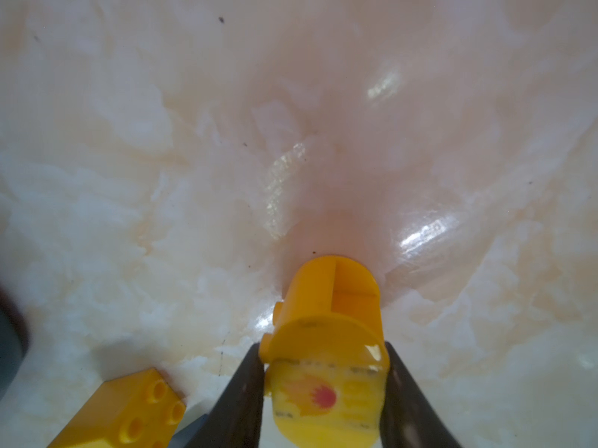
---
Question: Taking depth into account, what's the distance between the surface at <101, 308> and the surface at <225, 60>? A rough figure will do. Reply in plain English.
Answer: 125mm

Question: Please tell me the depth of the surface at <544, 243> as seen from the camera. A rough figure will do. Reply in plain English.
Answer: Depth: 87mm.

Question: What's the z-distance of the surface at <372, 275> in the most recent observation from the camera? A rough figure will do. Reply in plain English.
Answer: I'd estimate 102mm.

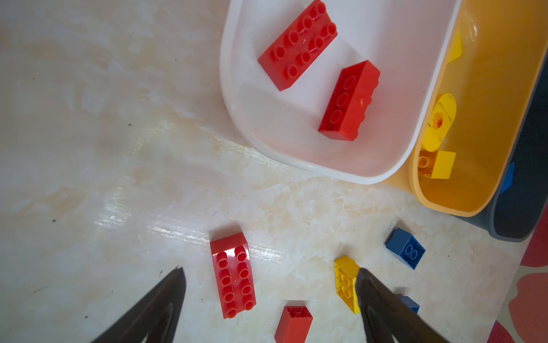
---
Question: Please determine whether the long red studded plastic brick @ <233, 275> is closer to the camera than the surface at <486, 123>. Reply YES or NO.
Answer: YES

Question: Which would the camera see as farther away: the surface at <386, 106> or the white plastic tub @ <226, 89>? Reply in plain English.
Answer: The surface at <386, 106> is the more distant one.

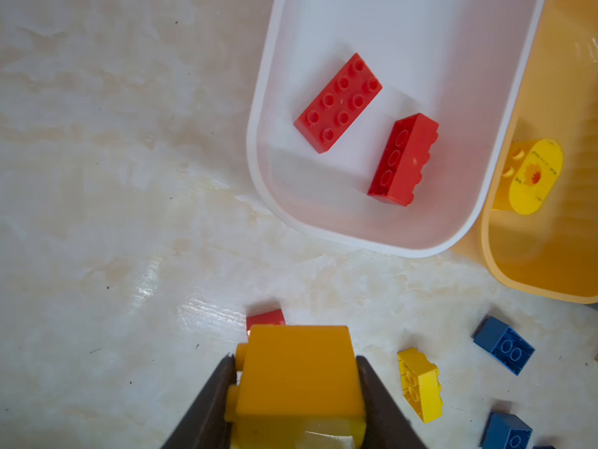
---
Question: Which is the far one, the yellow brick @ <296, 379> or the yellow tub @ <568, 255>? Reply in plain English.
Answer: The yellow tub sits farther back.

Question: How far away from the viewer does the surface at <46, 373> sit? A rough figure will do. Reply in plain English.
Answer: Estimated at 194mm.

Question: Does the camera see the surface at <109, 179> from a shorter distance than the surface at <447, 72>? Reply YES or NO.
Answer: YES

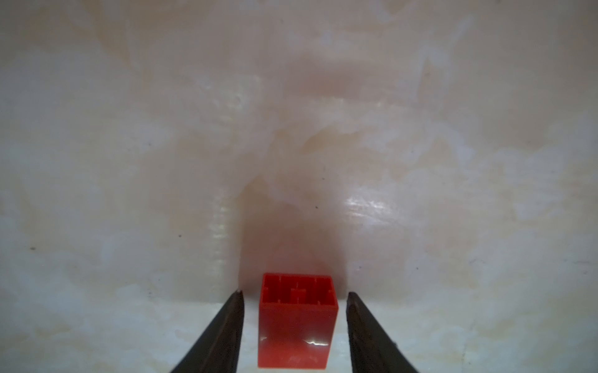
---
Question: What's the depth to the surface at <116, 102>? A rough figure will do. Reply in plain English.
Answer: Roughly 69mm from the viewpoint.

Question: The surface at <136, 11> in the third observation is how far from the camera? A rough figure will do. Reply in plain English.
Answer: Roughly 174mm from the viewpoint.

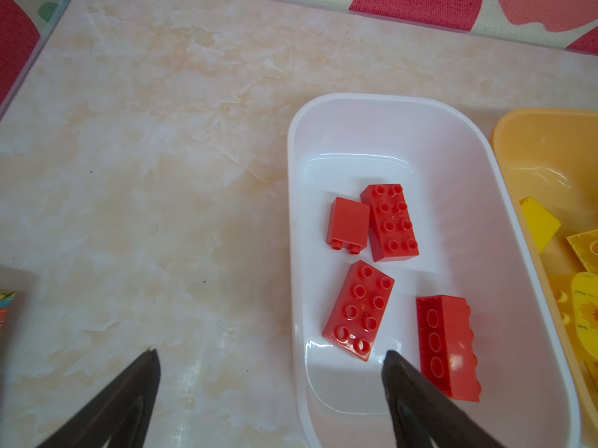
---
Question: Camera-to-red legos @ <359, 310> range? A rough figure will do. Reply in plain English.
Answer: Its depth is about 202mm.

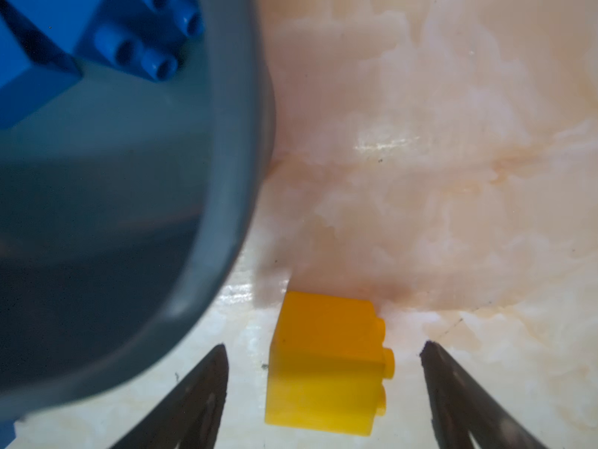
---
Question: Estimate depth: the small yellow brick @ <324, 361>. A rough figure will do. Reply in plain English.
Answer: Roughly 84mm from the viewpoint.

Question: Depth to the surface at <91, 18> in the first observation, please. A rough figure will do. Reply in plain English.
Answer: Looks like 84mm.

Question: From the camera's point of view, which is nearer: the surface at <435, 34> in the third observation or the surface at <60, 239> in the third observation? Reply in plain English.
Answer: It's the surface at <60, 239> in the third observation.

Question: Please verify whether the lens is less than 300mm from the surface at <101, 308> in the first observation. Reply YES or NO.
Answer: YES

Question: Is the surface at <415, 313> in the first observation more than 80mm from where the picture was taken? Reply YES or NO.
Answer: YES

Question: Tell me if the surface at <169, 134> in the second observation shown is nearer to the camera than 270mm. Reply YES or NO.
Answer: YES

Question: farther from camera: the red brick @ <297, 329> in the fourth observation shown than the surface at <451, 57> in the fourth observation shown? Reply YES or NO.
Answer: YES

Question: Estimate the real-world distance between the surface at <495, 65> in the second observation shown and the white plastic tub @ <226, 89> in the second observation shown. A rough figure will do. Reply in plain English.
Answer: My estimate is 348mm.

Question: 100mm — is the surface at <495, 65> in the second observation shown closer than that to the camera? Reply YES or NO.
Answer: NO

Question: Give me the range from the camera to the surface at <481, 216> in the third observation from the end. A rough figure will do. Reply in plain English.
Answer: Its depth is about 88mm.

